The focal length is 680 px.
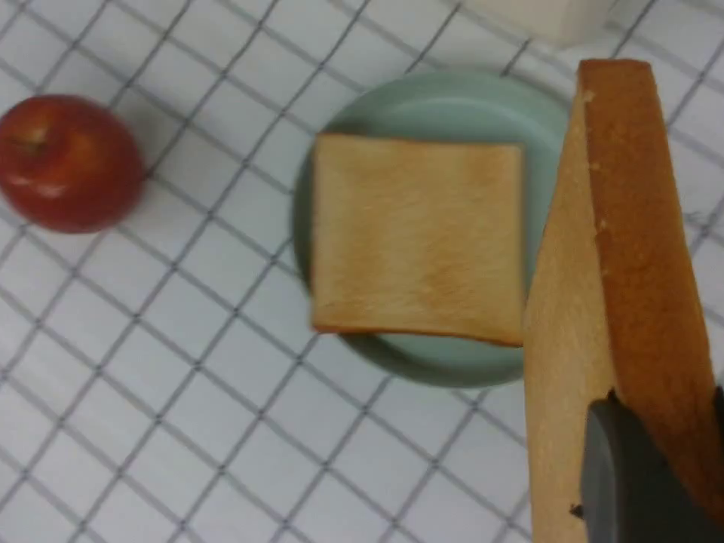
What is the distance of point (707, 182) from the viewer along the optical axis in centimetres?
37.7

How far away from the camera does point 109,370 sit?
429 mm

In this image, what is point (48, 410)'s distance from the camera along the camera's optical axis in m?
0.434

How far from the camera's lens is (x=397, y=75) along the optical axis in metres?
0.424

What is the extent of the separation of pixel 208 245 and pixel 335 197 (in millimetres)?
97

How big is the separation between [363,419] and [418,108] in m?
0.187

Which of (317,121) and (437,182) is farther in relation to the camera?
(317,121)

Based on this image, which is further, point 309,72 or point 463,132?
point 309,72

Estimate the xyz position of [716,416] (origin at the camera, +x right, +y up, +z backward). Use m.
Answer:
(0.052, -0.021, -0.097)

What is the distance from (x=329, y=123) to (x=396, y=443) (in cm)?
19.0

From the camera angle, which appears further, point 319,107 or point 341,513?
point 319,107

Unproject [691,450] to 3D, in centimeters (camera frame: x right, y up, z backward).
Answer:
(4.8, -2.6, -9.7)

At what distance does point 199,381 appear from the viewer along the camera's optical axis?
0.416 m

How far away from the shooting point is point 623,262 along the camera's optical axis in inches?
4.74

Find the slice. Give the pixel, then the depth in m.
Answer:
(619, 250), 0.122 m

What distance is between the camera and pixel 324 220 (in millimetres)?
380

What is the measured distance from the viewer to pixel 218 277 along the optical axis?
42.5 centimetres

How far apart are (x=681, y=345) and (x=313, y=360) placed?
30.8 cm
